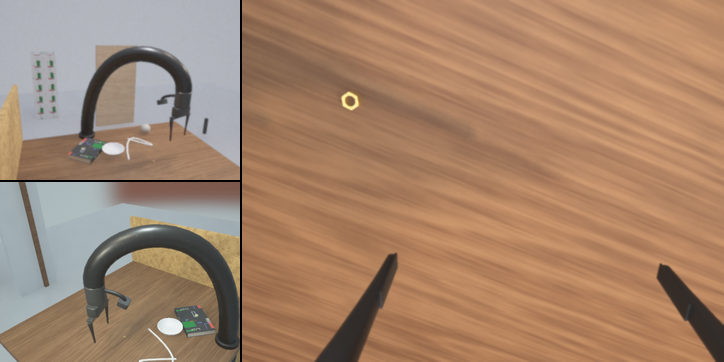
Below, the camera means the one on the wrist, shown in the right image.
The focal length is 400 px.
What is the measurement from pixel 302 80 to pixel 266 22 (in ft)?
0.12

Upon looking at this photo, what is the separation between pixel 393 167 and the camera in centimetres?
26.3

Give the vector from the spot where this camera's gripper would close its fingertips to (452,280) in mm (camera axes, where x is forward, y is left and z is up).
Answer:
(132, 40, -39)

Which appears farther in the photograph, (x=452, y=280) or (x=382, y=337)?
(x=382, y=337)

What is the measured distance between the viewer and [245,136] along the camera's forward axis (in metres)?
0.26

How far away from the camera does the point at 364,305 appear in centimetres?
12.9

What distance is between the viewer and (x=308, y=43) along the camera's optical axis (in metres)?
0.24

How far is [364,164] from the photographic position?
0.26 metres

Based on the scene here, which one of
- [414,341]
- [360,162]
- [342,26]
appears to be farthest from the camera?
[414,341]

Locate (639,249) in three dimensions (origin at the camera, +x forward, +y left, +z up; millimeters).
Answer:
(275, -108, -47)

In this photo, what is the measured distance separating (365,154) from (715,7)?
221 millimetres

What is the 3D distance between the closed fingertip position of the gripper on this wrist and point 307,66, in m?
0.18

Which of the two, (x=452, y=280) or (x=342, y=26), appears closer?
(x=342, y=26)

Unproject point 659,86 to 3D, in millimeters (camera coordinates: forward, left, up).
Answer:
(235, -103, 55)

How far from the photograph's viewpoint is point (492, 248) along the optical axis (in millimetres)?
281

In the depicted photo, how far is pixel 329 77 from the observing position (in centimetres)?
24.4

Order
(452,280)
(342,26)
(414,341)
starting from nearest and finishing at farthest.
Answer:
1. (342,26)
2. (452,280)
3. (414,341)

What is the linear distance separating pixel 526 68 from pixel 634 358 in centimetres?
23.5

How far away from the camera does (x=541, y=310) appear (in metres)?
0.30

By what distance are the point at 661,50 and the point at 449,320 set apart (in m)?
0.23

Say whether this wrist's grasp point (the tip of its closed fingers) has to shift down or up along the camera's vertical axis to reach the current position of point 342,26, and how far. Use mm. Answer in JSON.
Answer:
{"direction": "up", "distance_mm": 123}

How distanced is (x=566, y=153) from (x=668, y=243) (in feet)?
0.32

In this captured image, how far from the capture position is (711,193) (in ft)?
0.84

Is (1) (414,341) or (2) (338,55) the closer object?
(2) (338,55)

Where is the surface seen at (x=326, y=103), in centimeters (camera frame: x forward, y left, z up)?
(25.0, 9.7, 4.8)

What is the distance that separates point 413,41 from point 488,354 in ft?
0.78
